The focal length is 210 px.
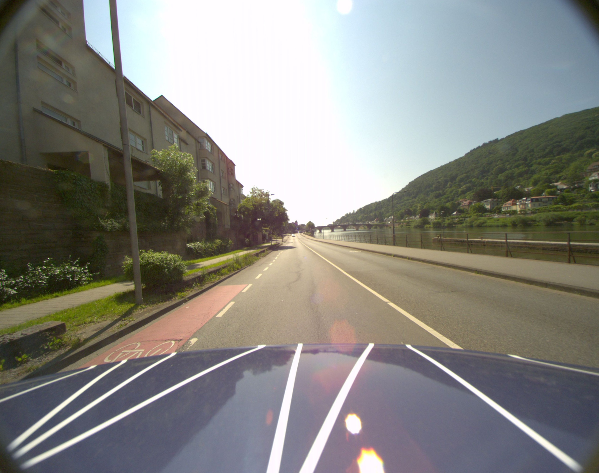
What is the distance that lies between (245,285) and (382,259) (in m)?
9.32

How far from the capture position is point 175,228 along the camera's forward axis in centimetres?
1282

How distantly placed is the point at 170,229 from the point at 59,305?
298 inches

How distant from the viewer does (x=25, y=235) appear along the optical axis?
21.0ft

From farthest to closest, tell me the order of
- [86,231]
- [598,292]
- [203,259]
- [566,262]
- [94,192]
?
1. [203,259]
2. [94,192]
3. [86,231]
4. [566,262]
5. [598,292]

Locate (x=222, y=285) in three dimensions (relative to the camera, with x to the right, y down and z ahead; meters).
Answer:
(-2.95, 1.77, 7.95)

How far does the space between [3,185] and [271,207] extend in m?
27.3

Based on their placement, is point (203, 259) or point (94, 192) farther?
point (203, 259)

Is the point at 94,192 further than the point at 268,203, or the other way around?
the point at 268,203

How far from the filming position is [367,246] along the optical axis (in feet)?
76.7

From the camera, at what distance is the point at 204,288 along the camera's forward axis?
7.11 m

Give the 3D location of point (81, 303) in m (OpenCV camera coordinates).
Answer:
(-5.56, 1.64, 5.34)

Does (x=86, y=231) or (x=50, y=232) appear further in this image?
(x=86, y=231)

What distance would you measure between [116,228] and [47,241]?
1890mm

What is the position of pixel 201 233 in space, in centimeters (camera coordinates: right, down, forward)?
(-879, -48, 1855)

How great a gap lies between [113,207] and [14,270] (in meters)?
4.34

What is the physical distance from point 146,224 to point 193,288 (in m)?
6.61

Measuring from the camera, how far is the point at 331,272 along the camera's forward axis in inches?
378

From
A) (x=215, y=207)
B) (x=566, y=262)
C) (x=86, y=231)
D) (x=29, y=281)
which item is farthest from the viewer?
(x=215, y=207)

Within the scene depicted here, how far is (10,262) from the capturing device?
6.06m

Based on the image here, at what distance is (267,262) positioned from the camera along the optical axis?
15168 mm

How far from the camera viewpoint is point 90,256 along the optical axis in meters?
7.69

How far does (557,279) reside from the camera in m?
6.00
